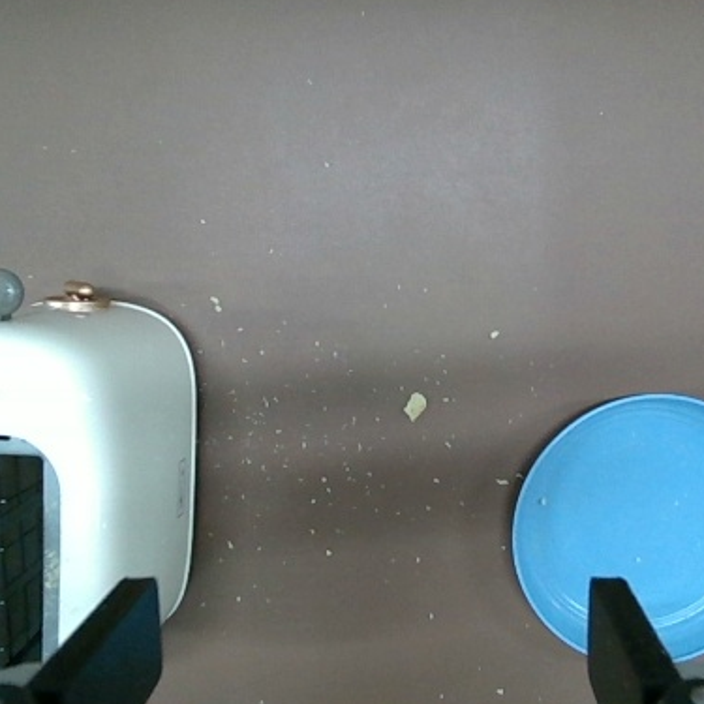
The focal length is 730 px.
The up/down move of the end effector in its own frame that lines it up with the toaster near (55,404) is 0.5 cm up.
